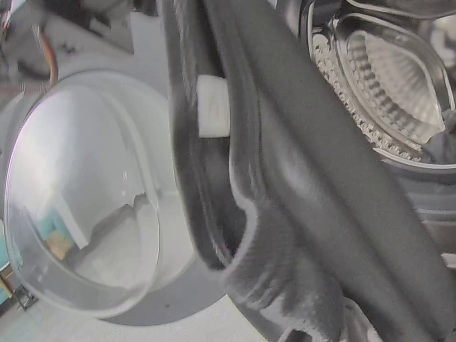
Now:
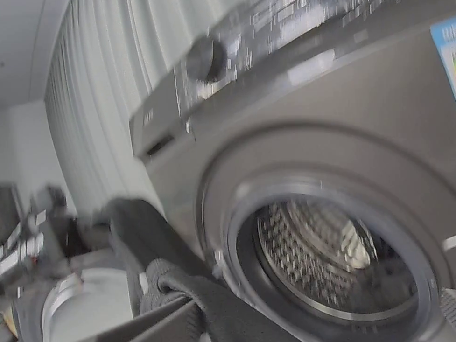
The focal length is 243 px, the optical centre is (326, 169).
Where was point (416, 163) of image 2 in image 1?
out of view
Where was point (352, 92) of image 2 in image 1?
out of view
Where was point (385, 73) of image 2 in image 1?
out of view
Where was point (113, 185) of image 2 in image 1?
hidden
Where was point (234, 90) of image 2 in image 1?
out of view
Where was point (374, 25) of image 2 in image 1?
out of view
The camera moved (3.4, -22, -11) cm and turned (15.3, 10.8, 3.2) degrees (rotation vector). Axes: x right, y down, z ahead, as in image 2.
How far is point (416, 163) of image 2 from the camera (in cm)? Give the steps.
In image 1: out of view, so can't triangulate
Depth by eye ≈ 21.4 cm
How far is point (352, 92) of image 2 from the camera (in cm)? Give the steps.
In image 1: out of view, so can't triangulate
Depth by eye ≈ 21.4 cm
